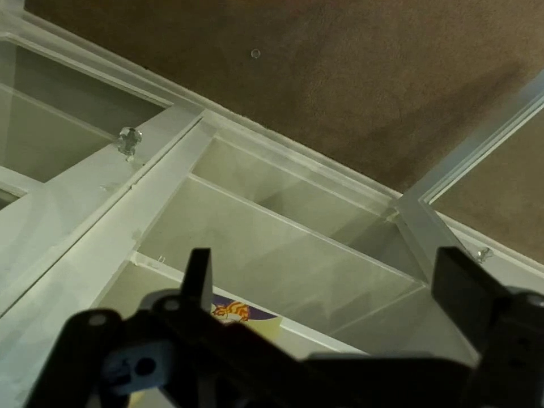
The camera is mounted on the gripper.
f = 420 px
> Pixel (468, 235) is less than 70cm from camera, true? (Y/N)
N.
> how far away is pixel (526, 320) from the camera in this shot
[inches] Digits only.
4.4
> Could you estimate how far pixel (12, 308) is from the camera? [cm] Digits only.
28.1
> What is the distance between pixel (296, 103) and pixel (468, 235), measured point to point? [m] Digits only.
0.567
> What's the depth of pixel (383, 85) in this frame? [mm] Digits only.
1009
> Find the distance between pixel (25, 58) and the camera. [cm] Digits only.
76.7
